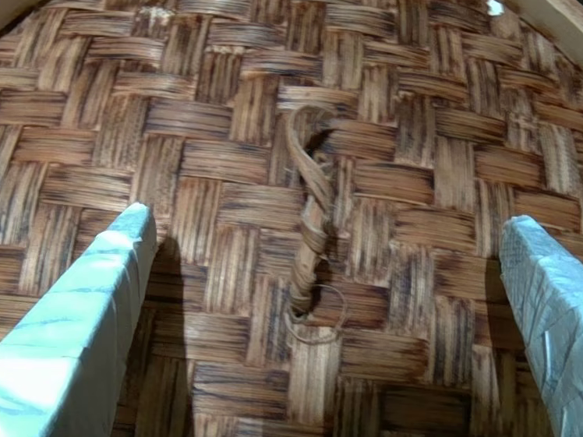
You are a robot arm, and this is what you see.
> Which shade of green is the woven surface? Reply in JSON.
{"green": false, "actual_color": "brown"}
> how far away is pixel [1, 46] from the lid at pixel [226, 397]
About 13.4 centimeters.
> Using depth, how far is pixel [147, 335] from pixel [401, 61]?
About 11.8 centimeters.
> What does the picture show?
A brown woven surface with a twisted handle-like piece in the middle, seen between two gripper fingers with a pale, shiny covering.
> Any idea how far pixel [316, 276] is from pixel [266, 302]?
About 1.6 centimeters.
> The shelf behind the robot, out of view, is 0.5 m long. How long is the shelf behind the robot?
The shelf is 0.5 m long.
> Report the depth value at pixel [401, 61].
About 17.1 centimeters.
